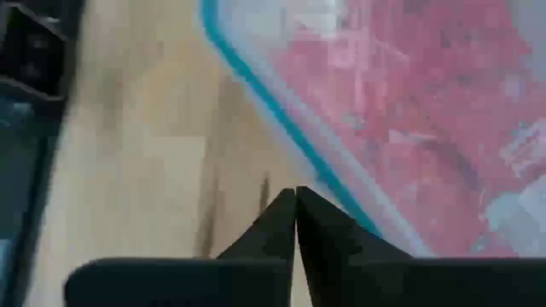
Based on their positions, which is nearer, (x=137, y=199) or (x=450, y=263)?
(x=450, y=263)

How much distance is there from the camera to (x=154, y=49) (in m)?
0.181

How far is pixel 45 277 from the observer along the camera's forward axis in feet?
0.540

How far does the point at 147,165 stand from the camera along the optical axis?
0.169 m

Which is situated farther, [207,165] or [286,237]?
[207,165]

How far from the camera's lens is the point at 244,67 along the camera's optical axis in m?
0.185

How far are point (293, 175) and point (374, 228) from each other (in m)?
0.056

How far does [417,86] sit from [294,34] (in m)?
0.090

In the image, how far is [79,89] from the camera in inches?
7.07

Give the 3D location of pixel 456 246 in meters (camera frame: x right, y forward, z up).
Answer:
(0.108, 0.161, -0.054)

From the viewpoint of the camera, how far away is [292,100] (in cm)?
17.8

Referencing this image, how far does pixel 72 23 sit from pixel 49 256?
152mm

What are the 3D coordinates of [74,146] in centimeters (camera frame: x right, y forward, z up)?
(-12.7, 17.6, 0.5)

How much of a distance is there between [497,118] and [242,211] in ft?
0.563

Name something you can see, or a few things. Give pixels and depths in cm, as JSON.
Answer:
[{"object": "packets", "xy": [426, 111], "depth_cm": 18.0}]

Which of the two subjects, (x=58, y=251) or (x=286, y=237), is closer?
(x=286, y=237)

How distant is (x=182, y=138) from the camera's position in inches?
6.79

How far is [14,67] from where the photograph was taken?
16.0 cm
